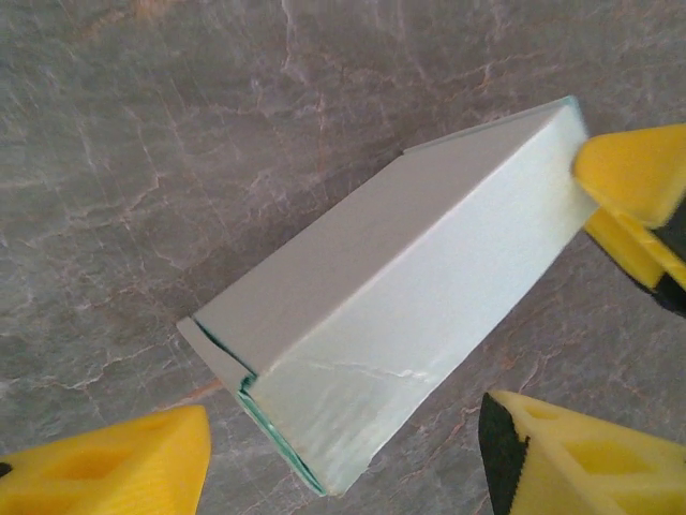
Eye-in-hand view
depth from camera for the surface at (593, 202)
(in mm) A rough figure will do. approximately 156 millimetres
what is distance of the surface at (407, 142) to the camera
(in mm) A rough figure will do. approximately 241 millimetres
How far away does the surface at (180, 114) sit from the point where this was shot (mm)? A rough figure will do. approximately 185 millimetres
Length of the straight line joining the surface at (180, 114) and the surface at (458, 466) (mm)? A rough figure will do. approximately 261 millimetres
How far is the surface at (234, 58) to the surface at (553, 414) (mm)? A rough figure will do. approximately 191 millimetres
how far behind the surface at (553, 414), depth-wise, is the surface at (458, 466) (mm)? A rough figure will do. approximately 196 millimetres
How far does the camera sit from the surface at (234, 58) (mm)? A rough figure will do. approximately 194 millimetres
